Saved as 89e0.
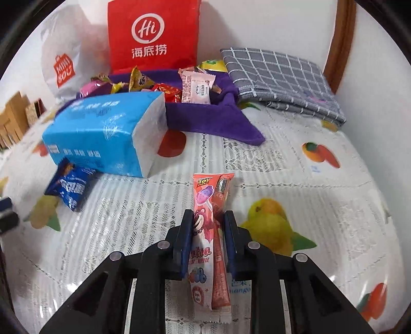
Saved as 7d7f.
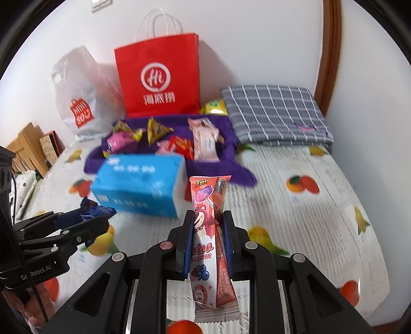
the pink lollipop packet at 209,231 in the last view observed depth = 9.1 centimeters
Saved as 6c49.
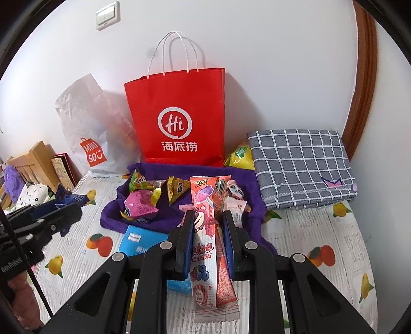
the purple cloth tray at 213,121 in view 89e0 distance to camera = 18.8 centimeters
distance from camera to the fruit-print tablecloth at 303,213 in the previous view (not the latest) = 23.5 centimeters
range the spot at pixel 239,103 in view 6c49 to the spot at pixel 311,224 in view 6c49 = 37.0 centimeters
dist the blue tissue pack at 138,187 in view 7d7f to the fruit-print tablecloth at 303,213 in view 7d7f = 26.9 centimeters
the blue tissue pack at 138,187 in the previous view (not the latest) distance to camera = 20.8 centimeters
